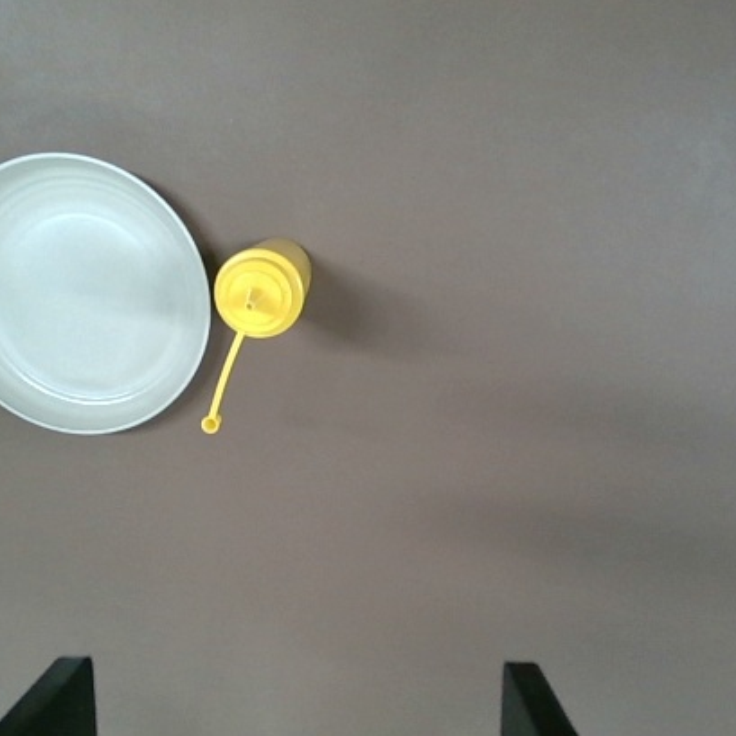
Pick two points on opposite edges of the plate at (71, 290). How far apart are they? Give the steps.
True size: about 19.6 cm
Edges: (71, 155), (71, 432)
Apparent size = 432 - 155 = 277 px
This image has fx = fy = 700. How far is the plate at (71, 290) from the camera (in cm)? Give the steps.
Distance = focal length * true size / apparent size = 700 * 19.6 / 277 = 49.5 cm
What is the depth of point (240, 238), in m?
0.498
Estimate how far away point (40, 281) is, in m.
0.507
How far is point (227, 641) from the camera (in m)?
0.601
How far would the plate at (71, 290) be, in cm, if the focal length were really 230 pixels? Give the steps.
Distance = focal length * true size / apparent size = 230 * 19.6 / 277 = 16.3 cm
